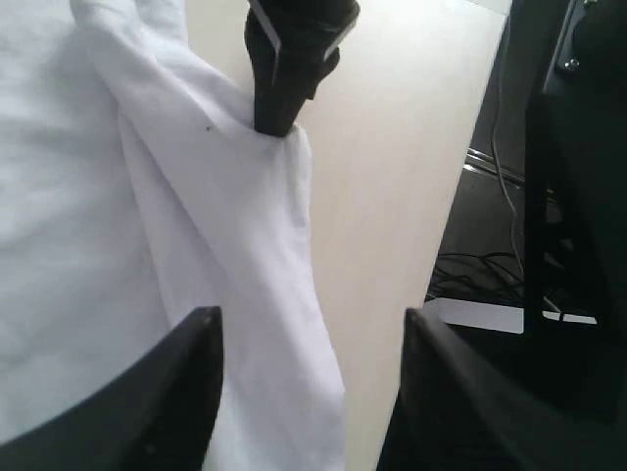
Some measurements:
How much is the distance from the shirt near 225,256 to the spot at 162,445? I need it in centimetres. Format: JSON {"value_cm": 21.2}
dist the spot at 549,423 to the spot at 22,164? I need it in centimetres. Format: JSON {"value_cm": 31.9}
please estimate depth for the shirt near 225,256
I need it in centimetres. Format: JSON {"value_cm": 28.5}
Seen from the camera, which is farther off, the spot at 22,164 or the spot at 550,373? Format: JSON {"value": "spot at 550,373"}
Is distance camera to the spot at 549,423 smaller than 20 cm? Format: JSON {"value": true}
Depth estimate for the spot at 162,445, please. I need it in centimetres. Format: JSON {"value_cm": 7.5}
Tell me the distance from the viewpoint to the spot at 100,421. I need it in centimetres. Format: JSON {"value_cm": 7.0}
